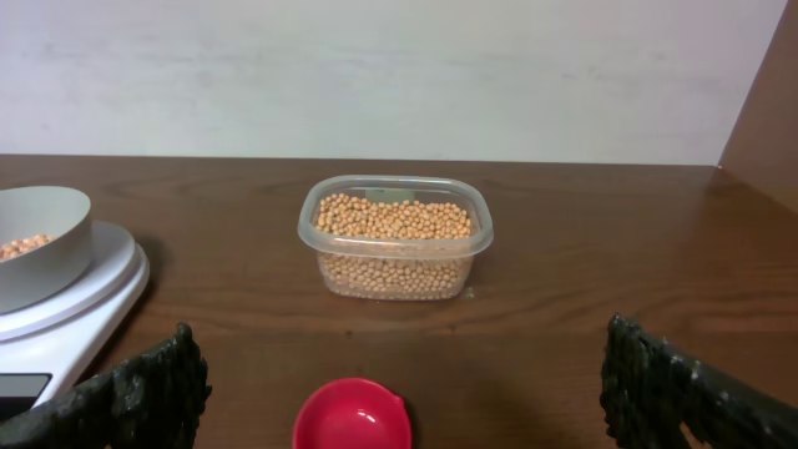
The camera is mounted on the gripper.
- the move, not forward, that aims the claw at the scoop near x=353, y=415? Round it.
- 3 centimetres left; 13 centimetres down.
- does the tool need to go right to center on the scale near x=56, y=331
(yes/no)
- No.
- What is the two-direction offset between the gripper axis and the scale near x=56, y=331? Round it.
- 24 centimetres left; 11 centimetres down.
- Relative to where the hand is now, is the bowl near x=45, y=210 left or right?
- Left.
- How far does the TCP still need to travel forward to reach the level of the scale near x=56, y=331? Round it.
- 15 centimetres.
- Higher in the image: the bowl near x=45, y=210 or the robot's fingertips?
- The bowl near x=45, y=210.
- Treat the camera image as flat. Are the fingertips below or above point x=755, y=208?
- Below.
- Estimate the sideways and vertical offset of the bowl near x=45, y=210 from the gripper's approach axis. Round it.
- 29 centimetres left; 6 centimetres down.
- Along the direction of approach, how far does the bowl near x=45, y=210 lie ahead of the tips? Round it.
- 23 centimetres.
